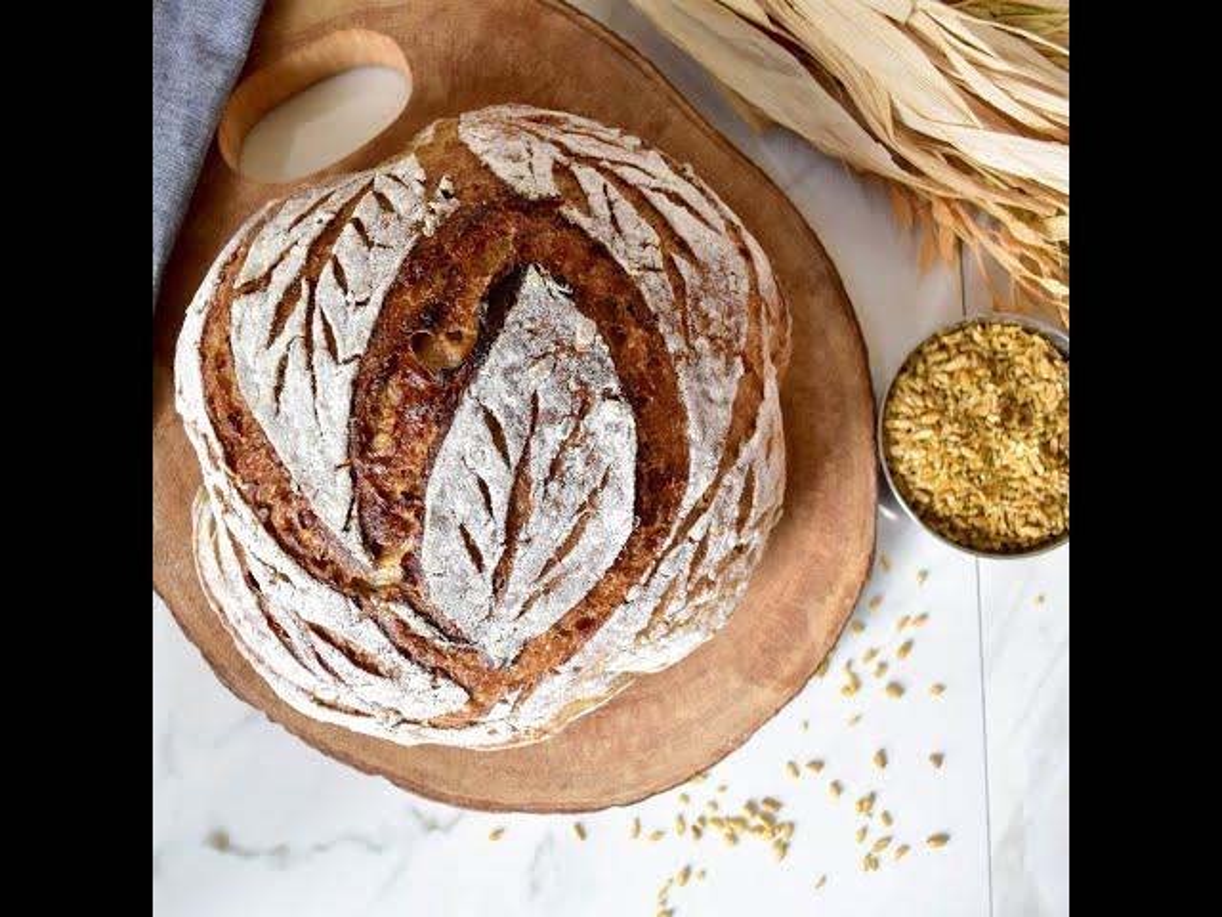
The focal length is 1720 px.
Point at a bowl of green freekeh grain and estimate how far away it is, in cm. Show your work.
Position in the image: (982, 436)
Edge pixels: (978, 318), (988, 556)
Apparent size = √((988 − 978)² + (556 − 318)²) = 238 px
Actual size ≈ 8.9 cm
Depth = focal length × actual size / apparent size = 1720 × 8.9 / 238 = 64.3 cm
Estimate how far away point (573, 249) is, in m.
0.555
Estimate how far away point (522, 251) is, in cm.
55.4
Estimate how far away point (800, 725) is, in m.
0.681
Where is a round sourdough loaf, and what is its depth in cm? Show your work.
Position in the image: (485, 426)
Edge pixels: (279, 696), (680, 169)
Apparent size = √((680 − 279)² + (696 − 169)²) = 662 px
Actual size ≈ 21.6 cm
Depth = focal length × actual size / apparent size = 1720 × 21.6 / 662 = 56.1 cm
